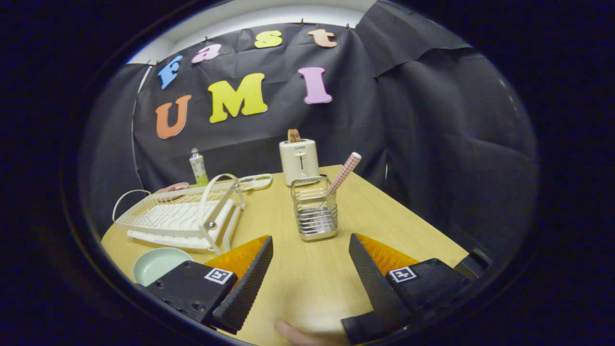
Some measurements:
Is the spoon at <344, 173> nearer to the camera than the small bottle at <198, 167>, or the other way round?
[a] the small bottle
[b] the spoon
b
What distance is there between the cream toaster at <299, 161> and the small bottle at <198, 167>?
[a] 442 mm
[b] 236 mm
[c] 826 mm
a
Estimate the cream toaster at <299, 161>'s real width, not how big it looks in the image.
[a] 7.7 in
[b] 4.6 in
b
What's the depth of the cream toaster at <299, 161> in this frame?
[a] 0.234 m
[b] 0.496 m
b
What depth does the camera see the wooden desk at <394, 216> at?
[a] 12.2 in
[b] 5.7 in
a
